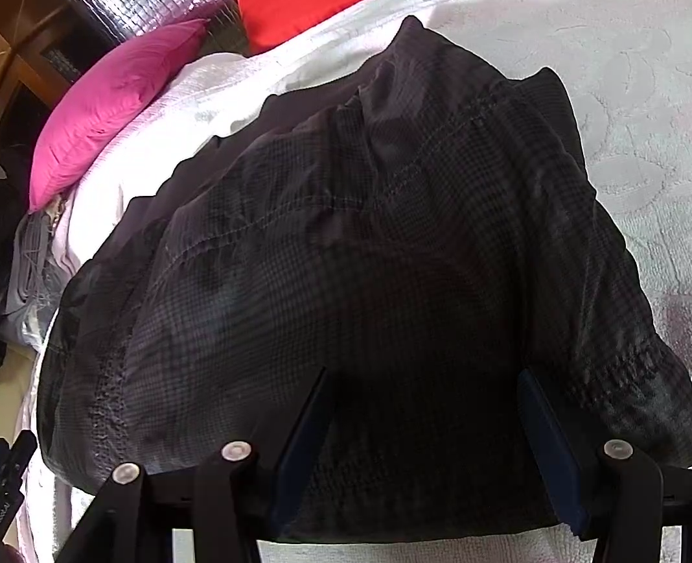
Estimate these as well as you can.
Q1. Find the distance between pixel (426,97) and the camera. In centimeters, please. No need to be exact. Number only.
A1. 17

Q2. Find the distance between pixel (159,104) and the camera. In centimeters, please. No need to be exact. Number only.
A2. 56

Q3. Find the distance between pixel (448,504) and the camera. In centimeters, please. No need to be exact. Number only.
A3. 11

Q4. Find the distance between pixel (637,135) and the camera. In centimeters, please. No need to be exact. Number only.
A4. 17

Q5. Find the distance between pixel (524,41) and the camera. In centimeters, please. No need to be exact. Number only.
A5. 25

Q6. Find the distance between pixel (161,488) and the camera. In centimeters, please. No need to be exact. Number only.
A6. 7

